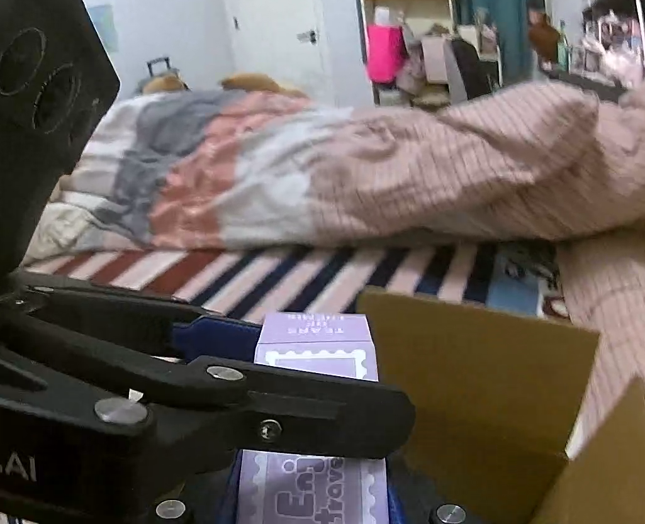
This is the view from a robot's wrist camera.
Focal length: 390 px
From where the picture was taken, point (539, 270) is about 49.4 cm away.
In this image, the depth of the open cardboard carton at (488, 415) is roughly 17.8 cm.
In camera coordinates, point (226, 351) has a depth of 12.3 cm.
